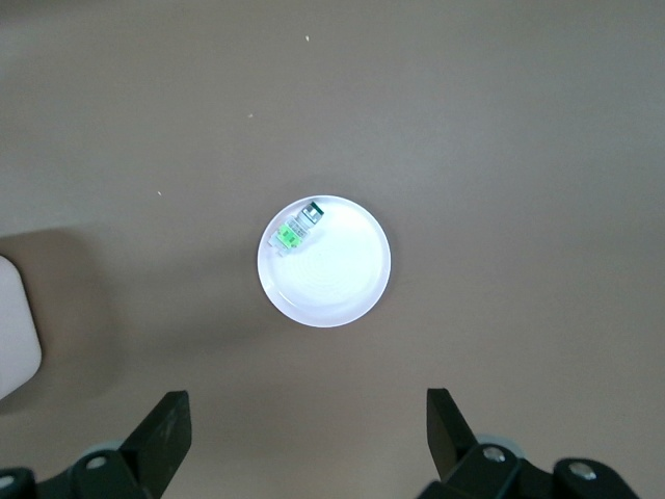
Can you see if the pink plate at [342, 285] is left of the fingertips?
no
would 70 cm of forward travel leave the gripper short of the pink plate
no
